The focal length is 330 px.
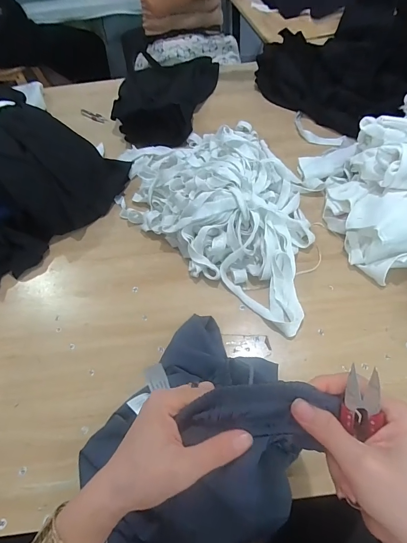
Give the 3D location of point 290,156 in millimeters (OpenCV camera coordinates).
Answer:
(226, -300, 852)

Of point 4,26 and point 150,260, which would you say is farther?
point 4,26

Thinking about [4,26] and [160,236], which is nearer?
[160,236]

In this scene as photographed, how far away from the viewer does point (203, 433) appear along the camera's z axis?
25.1cm

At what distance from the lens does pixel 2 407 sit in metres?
0.508

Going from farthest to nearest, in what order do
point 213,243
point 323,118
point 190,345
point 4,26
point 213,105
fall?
1. point 4,26
2. point 213,105
3. point 323,118
4. point 213,243
5. point 190,345

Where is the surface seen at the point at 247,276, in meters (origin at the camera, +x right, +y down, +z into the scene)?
(0.079, 0.010, 0.593)

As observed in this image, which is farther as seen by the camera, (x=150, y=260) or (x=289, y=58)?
(x=289, y=58)

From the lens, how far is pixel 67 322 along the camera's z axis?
0.593 meters

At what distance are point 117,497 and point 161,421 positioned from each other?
2.29 inches

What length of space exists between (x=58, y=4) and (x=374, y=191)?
5.599 ft

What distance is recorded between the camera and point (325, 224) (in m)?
0.665

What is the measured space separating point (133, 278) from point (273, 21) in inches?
51.25

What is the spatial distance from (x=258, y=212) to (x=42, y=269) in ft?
1.455

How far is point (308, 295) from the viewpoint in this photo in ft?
1.912

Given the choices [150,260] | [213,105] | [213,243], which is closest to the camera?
[213,243]

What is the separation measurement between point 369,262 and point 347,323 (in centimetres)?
11.9

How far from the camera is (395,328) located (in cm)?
53.4

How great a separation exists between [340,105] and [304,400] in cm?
80.7

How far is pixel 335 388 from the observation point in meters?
0.244

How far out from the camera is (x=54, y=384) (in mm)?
522

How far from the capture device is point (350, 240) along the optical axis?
614 millimetres

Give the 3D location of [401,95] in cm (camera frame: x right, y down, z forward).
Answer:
(46.3, -41.2, 76.7)
